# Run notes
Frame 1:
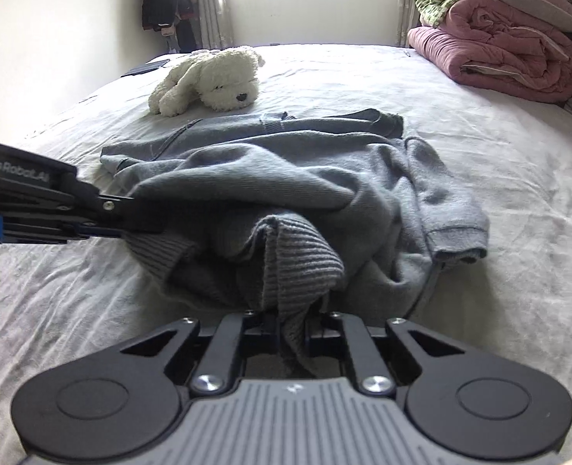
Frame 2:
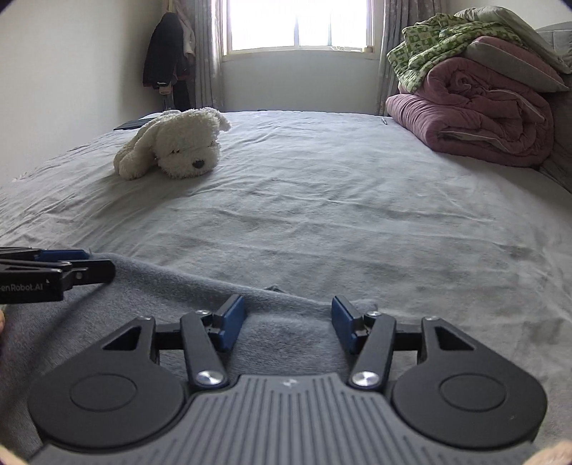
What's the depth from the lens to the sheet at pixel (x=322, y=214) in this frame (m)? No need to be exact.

0.31m

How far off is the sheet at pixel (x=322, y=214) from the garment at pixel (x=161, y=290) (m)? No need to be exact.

0.20m

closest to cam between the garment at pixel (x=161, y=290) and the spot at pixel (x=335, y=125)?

the garment at pixel (x=161, y=290)

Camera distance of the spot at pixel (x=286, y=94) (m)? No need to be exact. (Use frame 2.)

2.16m

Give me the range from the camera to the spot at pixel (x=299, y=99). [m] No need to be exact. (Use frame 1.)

0.50m

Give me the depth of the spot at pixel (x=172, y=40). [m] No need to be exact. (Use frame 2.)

1.72m

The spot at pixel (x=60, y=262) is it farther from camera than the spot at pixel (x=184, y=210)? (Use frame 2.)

no

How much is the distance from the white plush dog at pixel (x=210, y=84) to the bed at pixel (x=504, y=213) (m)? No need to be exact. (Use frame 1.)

0.50m

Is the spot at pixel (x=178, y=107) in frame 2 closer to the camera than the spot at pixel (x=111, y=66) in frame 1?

no

